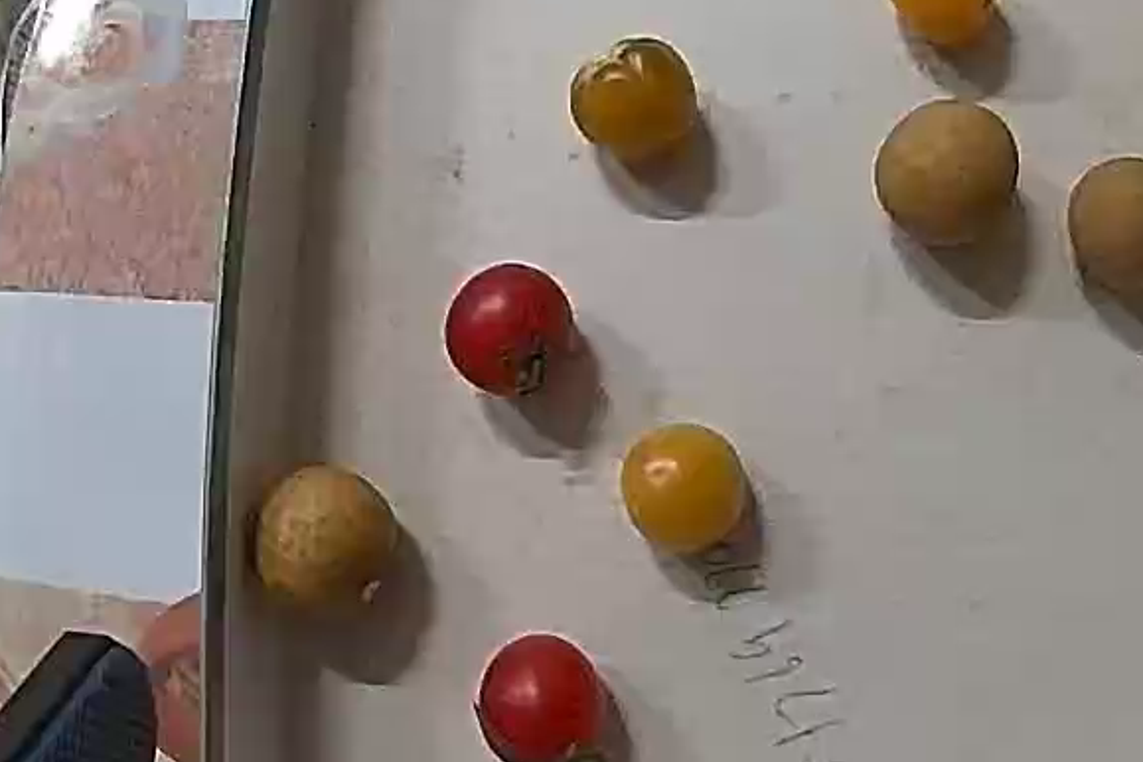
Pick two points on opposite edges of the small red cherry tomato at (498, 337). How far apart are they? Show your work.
Real size ≈ 2.3 cm
Opposite edges: (469, 382), (542, 272)
Apparent size = √((542 - 469)² + (382 - 272)²) = 132 px
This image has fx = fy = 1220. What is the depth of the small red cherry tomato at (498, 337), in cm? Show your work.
Distance from the camera = focal length · real size / apparent size = 1220 · 2.3 / 132 = 21.3 cm
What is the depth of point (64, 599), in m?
0.226
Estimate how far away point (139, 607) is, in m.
0.225
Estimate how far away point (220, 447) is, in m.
0.196
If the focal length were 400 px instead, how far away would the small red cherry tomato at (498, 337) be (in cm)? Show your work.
Distance from the camera = focal length · real size / apparent size = 400 · 2.3 / 132 = 7.0 cm
